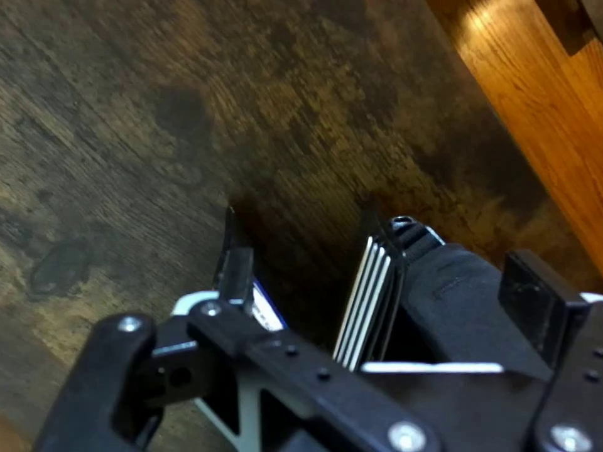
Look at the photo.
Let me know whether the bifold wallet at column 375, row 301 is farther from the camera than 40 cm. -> nope
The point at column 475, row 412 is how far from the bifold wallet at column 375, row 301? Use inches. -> The segment joining the bifold wallet at column 375, row 301 and the point at column 475, row 412 has a length of 4.6 in.
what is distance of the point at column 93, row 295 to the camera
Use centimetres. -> In this image, the depth of the point at column 93, row 295 is roughly 27.0 cm.
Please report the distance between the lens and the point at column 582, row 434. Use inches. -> Relative to the camera, the point at column 582, row 434 sits at a depth of 2.8 in.
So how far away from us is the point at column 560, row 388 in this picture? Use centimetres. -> The range from the camera to the point at column 560, row 388 is 8.0 cm.
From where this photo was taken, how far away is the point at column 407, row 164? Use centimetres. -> In camera coordinates, the point at column 407, row 164 has a depth of 26.4 cm.
